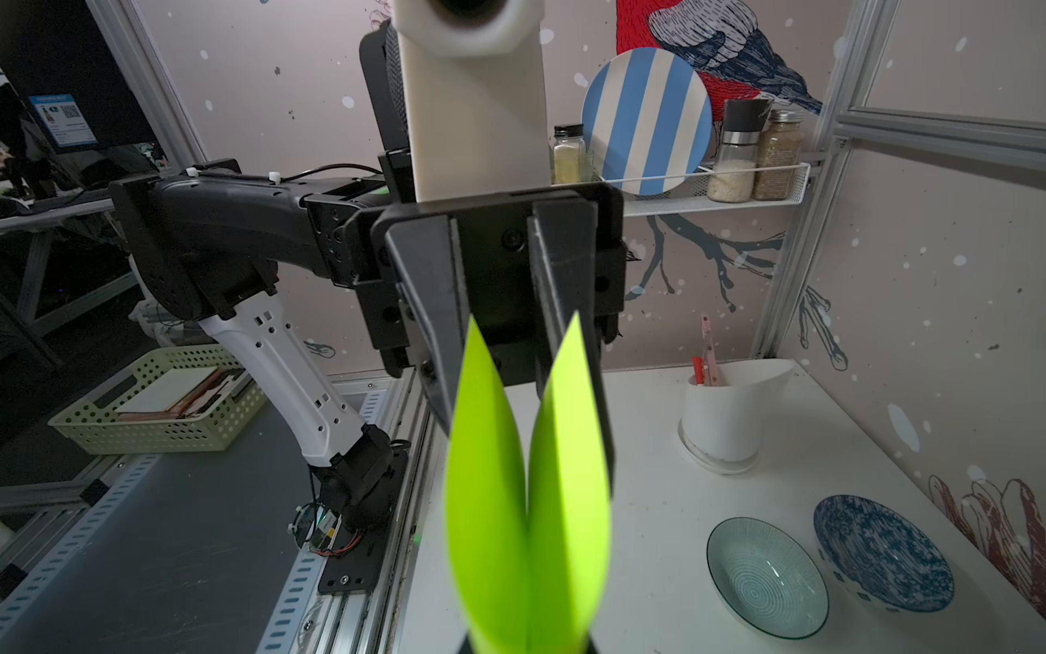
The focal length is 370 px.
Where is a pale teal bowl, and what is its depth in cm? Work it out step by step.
Location: (768, 580)
Opposite edges: (734, 611), (800, 546)
Apparent size = sqrt((800 - 734)**2 + (611 - 546)**2) = 93 px
True size ~ 10.1 cm
Distance = focal length * true size / apparent size = 370 * 10.1 / 93 = 40.2 cm
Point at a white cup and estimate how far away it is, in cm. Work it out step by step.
Location: (724, 412)
Opposite edges: (703, 465), (745, 360)
Apparent size = sqrt((745 - 703)**2 + (465 - 360)**2) = 113 px
True size ~ 16.3 cm
Distance = focal length * true size / apparent size = 370 * 16.3 / 113 = 53.4 cm
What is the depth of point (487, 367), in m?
0.085
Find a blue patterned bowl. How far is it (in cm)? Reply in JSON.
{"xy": [880, 557], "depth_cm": 43.5}
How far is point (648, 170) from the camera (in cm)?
57.6
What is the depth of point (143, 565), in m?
0.500
